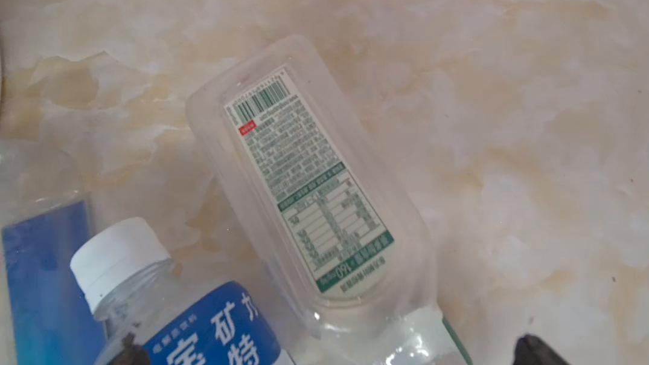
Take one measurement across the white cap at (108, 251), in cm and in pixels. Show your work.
Real size ≈ 1.9 cm
Edge pixels: (96, 235), (127, 278)
Apparent size = √((127 − 96)² + (278 − 235)²) = 53 px
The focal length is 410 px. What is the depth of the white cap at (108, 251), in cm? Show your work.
Depth = focal length × real size / apparent size = 410 × 1.9 / 53 = 14.7 cm
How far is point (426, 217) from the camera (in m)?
0.20
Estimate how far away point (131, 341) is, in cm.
13.3
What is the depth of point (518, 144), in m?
0.20
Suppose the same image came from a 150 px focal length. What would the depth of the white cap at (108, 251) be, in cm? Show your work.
Depth = focal length × real size / apparent size = 150 × 1.9 / 53 = 5.4 cm
